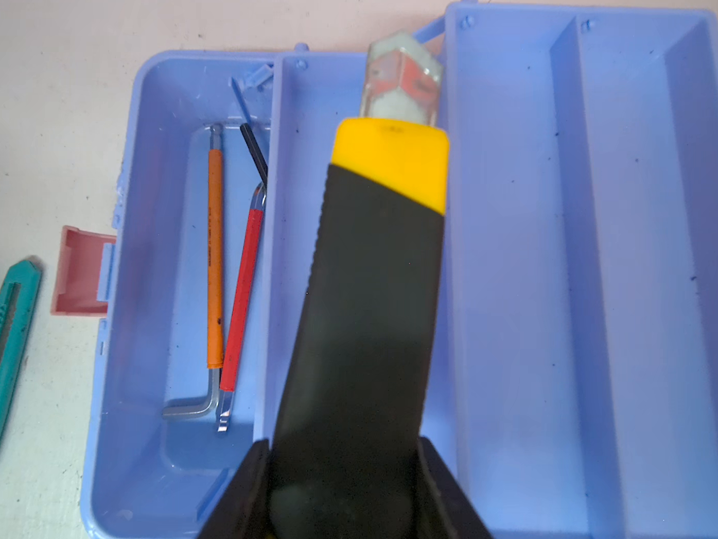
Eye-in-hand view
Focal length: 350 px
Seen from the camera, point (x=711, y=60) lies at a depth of 0.167m.
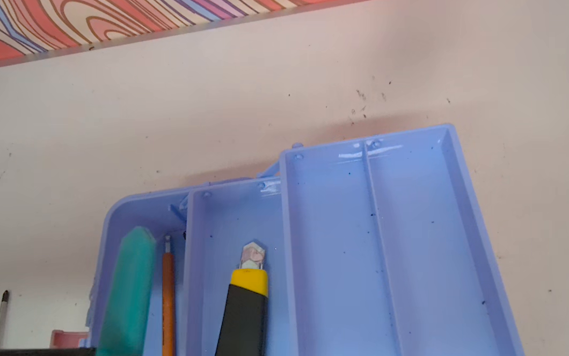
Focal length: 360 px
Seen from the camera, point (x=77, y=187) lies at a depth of 0.465m.
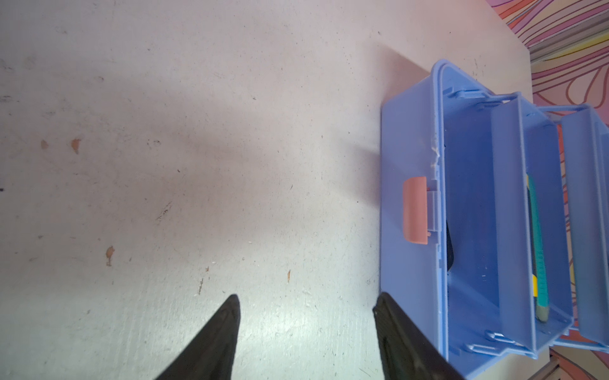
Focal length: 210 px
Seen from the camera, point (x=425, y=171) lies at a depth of 0.190m.
